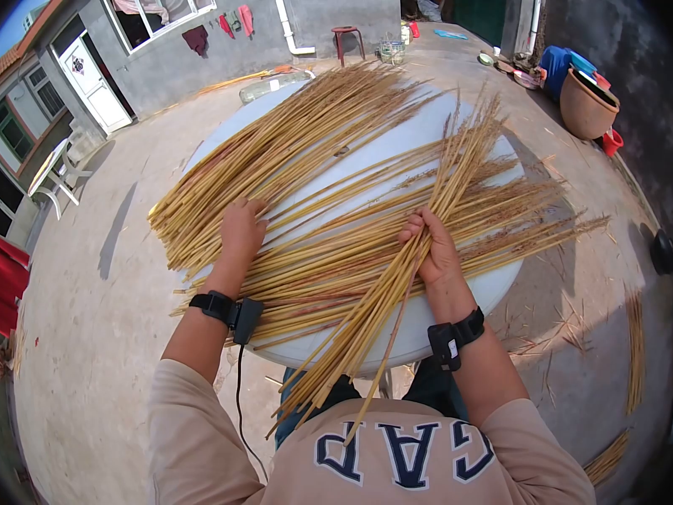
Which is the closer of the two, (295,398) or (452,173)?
(295,398)

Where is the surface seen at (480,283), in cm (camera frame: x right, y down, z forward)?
(24.3, 5.3, 38.4)

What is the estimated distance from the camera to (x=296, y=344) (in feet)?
1.25

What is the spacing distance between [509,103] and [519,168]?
2.08 meters

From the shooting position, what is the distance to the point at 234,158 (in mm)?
537

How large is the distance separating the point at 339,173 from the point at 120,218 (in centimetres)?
198.6

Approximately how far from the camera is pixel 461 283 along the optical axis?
34.3 centimetres

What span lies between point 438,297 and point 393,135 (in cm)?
41.1

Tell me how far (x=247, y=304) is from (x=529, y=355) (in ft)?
4.12

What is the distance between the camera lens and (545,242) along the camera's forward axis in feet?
1.30

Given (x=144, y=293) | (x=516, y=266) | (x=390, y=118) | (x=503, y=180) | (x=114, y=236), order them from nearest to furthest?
(x=516, y=266) < (x=503, y=180) < (x=390, y=118) < (x=144, y=293) < (x=114, y=236)

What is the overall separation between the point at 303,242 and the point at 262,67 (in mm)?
2988

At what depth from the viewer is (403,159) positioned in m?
0.53

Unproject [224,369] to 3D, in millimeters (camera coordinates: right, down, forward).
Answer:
(-512, 540, 1023)

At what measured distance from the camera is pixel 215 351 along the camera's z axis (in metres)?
0.31

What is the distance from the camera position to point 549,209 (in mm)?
417

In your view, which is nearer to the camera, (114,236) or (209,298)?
(209,298)

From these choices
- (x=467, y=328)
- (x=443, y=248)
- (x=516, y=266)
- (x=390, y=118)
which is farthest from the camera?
(x=390, y=118)

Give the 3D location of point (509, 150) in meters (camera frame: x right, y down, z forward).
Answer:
(0.430, -0.249, 0.498)

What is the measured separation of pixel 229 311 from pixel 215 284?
1.68 inches

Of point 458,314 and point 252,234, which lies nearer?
point 458,314

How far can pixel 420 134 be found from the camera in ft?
1.90

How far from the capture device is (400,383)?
946 mm
